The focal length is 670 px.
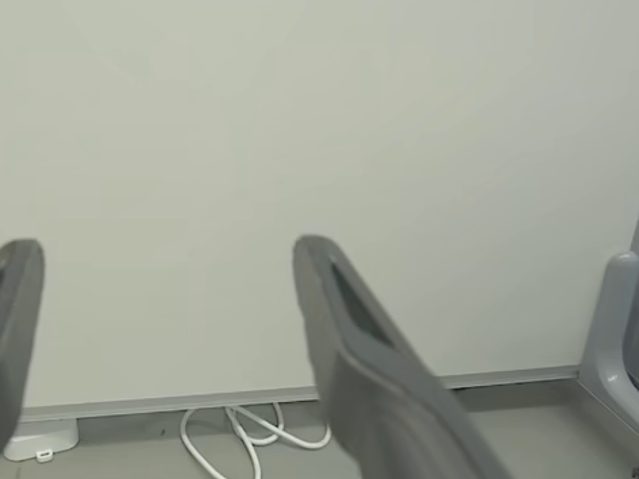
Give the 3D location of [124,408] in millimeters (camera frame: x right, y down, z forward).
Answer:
(-232, 204, 773)

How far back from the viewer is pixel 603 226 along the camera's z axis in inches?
33.34

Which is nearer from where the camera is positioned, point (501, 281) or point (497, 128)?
point (497, 128)

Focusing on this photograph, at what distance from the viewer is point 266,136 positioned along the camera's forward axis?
0.68 m

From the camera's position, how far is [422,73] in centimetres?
69.7

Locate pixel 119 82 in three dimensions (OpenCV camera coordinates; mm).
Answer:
(-191, -153, 610)

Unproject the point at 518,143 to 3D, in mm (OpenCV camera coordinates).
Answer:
(212, -106, 765)

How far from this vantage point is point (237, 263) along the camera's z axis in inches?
28.80

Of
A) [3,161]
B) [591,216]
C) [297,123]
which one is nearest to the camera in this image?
[3,161]

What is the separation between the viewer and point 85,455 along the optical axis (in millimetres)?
788

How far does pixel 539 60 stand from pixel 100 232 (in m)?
0.49

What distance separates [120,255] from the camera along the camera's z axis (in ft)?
2.26

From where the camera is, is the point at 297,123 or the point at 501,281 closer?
the point at 297,123

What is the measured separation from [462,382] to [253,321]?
11.61 inches

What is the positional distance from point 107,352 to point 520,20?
0.57 meters

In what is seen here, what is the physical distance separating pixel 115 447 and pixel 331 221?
395 millimetres

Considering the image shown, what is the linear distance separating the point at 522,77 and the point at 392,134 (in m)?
0.15

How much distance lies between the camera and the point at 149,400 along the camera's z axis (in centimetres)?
77.9

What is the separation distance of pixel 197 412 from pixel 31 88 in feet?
1.62

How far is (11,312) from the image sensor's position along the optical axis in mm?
86

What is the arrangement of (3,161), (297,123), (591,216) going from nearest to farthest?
(3,161)
(297,123)
(591,216)

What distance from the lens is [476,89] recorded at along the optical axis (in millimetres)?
722

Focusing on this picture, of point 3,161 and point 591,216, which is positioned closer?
point 3,161
